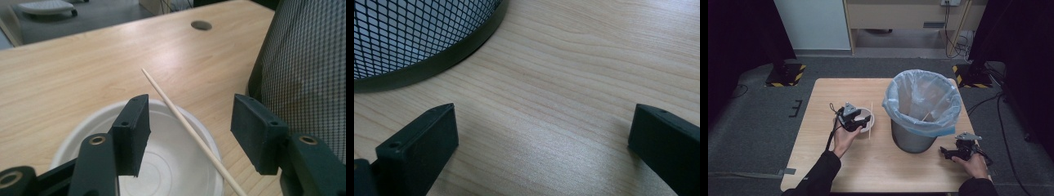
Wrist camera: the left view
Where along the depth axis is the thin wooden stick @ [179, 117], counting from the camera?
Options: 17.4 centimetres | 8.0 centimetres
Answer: 17.4 centimetres
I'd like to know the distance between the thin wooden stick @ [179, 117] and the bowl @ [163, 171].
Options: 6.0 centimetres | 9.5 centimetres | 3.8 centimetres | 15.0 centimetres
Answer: 6.0 centimetres
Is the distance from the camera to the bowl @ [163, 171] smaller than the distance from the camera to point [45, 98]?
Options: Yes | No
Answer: Yes
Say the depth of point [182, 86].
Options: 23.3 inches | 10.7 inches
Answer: 10.7 inches
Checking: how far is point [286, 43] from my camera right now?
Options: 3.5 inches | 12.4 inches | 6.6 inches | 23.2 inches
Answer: 6.6 inches
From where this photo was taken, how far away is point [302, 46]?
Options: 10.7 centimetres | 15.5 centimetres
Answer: 15.5 centimetres
